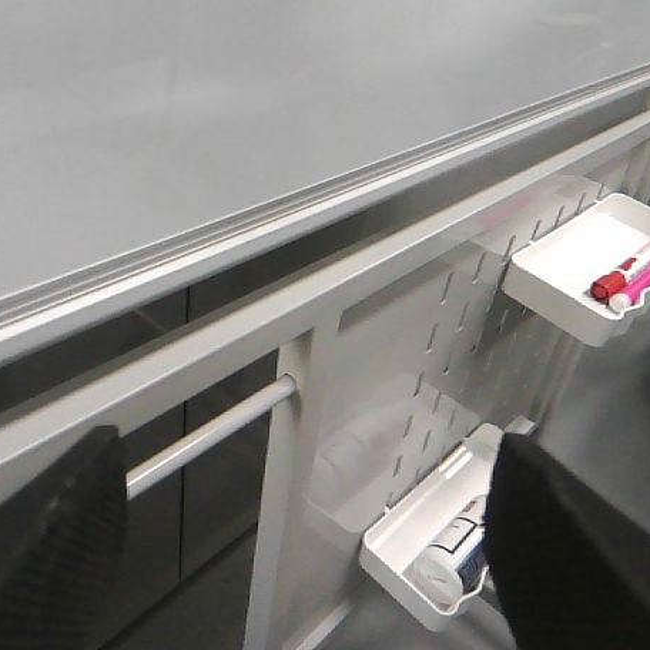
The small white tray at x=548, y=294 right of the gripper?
yes
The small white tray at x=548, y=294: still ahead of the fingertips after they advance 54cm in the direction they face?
no
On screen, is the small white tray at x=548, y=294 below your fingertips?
no
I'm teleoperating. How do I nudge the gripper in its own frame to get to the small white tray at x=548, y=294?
right by 17.8cm, down by 12.0cm, forward by 38.1cm
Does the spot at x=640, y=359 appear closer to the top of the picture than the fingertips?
yes
